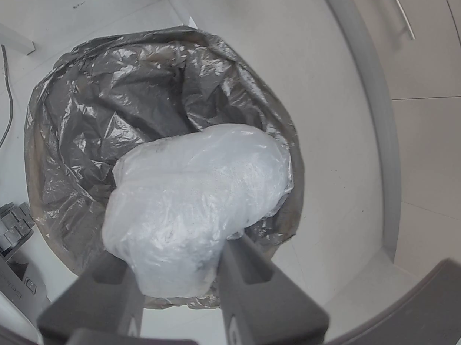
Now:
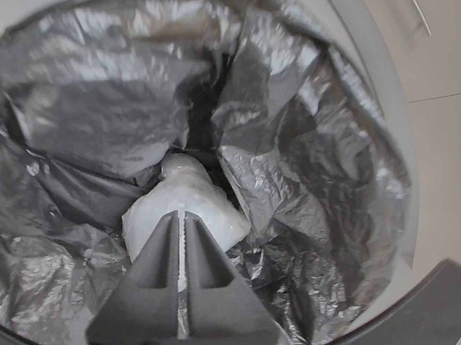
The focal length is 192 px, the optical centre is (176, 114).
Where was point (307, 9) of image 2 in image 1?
[301, 7]
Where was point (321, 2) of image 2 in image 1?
[317, 1]
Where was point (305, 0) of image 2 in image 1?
out of view
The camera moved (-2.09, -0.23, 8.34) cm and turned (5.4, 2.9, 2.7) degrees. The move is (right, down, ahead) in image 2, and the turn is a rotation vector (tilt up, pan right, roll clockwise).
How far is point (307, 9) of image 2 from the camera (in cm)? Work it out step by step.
Same point in image 1: (301, 7)
Lens distortion: too large to triangulate
Depth ≈ 38.5 cm
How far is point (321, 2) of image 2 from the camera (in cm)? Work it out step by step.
Same point in image 1: (317, 1)
Lens distortion: too large to triangulate
Depth ≈ 40.0 cm
